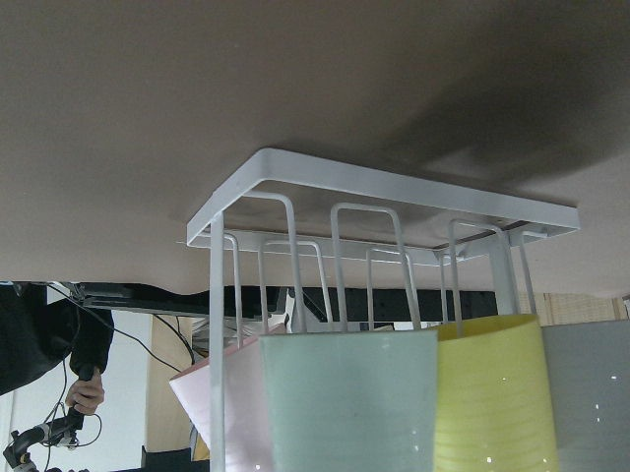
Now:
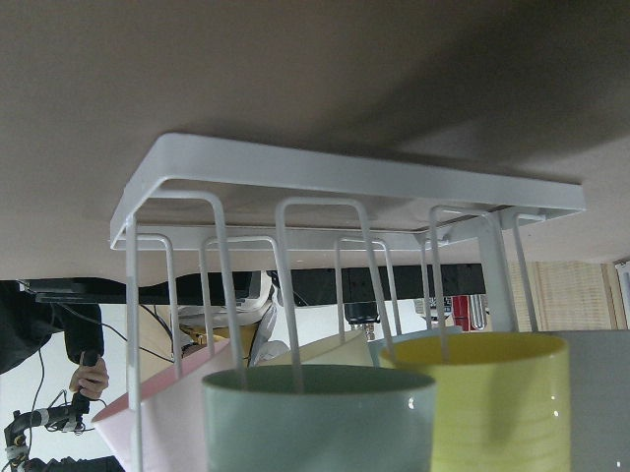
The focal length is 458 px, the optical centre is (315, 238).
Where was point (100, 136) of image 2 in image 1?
[218, 148]
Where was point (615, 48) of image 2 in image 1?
[582, 98]
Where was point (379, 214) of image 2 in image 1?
[406, 228]
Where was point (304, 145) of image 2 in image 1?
[358, 161]
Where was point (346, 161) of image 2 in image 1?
[387, 175]
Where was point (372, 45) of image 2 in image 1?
[418, 92]
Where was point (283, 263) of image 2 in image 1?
[337, 250]
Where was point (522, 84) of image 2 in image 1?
[519, 120]
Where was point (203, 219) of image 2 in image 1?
[261, 226]
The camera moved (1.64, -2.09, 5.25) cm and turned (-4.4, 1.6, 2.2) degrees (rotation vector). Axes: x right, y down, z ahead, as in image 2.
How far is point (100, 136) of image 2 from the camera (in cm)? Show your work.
Match in image 1: (218, 148)
Lens distortion: small
With the camera's turn undone = (218, 148) rotated by (4.4, -1.6, -2.2) degrees = (198, 114)
Shift in x = 198 - 100 = 98 px
Pixels from centre = 198 - 315 = -117 px
Depth = (focal length * move right - pixels from centre * move ahead) / shift = (458 * 1.64 - (-117) * 5.25) / 98 = (751.12 - (-614.25)) / 98 = 1365.37 / 98 = 13.9 cm
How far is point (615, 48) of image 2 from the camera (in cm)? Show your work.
Match in image 1: (582, 98)
Lens distortion: small
With the camera's turn undone = (582, 98) rotated by (4.4, -1.6, -2.2) degrees = (566, 51)
Shift in x = 566 - 615 = -49 px
Pixels from centre = 566 - 315 = 251 px
Depth = (focal length * move right - pixels from centre * move ahead) / shift = (458 * 1.64 - 251 * 5.25) / (-49) = (751.12 - 1317.75) / (-49) = -566.63 / (-49) = 11.6 cm
